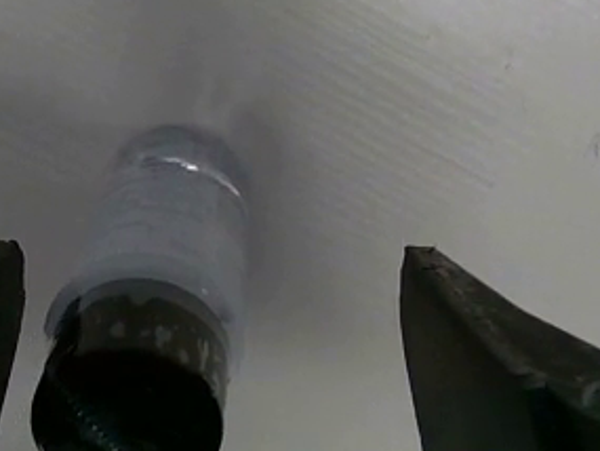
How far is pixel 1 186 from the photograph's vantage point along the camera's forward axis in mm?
204

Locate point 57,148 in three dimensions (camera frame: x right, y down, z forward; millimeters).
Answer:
(-60, -19, 200)

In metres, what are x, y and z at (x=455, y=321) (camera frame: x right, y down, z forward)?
(0.020, 0.012, 0.111)

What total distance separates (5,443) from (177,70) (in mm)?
125

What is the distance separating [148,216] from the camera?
0.539 ft

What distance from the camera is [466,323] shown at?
10.7 cm

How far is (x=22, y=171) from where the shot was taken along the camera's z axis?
0.665ft

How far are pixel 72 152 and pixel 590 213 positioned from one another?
131mm

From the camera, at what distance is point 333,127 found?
20.1 cm

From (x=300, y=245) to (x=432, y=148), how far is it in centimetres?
4.2

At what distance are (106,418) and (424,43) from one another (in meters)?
0.11

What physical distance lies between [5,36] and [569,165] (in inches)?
5.53

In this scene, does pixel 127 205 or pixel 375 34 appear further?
pixel 375 34

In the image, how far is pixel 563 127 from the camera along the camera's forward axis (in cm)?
20.5

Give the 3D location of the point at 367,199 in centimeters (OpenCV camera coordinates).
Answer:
(1.7, -0.7, 21.0)

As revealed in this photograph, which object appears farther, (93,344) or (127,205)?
(127,205)

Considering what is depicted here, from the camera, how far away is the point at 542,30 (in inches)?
7.63

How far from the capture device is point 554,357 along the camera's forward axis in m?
0.10

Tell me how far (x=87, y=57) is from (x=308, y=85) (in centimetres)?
5.3

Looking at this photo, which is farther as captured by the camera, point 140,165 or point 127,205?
point 140,165

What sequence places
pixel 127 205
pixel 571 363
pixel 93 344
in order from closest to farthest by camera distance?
pixel 571 363 → pixel 93 344 → pixel 127 205

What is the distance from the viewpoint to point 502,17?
0.19 meters

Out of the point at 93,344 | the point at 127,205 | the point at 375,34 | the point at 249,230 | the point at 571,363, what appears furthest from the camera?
the point at 249,230
